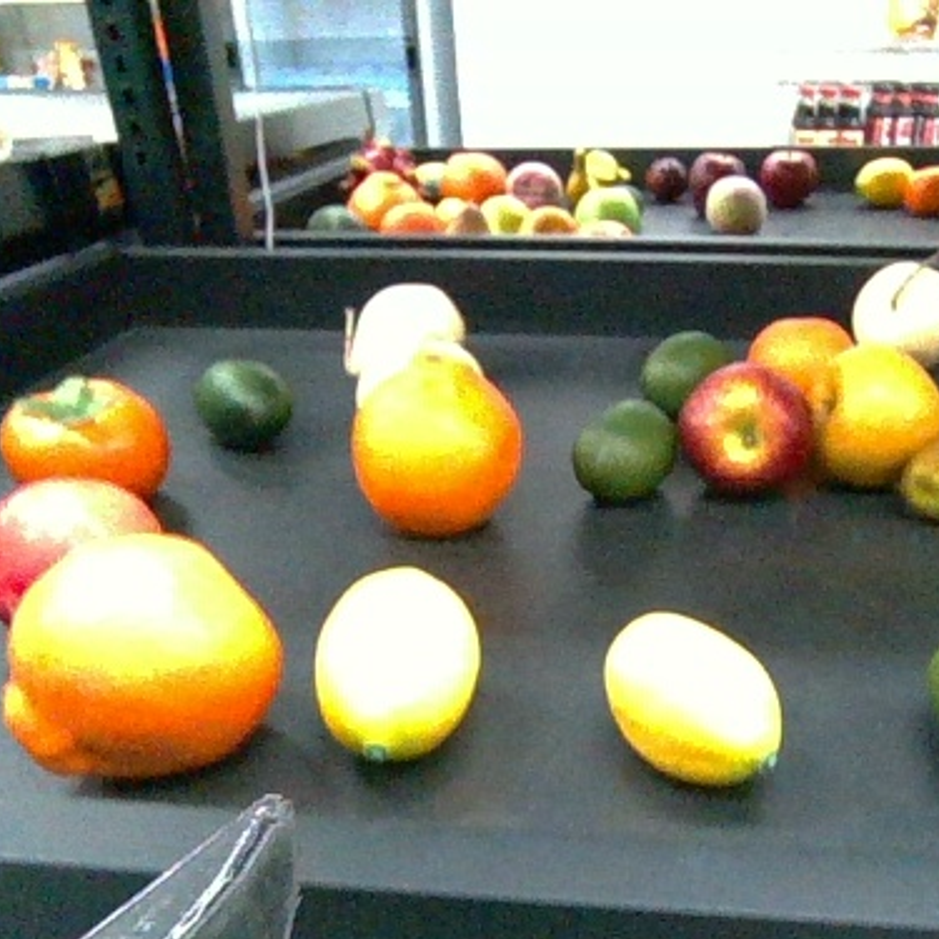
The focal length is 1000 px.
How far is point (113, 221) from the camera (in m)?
1.104
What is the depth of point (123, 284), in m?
0.914
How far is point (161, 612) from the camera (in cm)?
36.1
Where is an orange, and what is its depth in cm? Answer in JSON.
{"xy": [143, 657], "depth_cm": 35.4}
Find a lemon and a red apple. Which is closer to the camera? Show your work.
Lemon: pixel (399, 639), depth ≈ 38.9 cm
Red apple: pixel (744, 419), depth ≈ 62.0 cm
Depths: 38.9 < 62.0
Closer to the camera: lemon
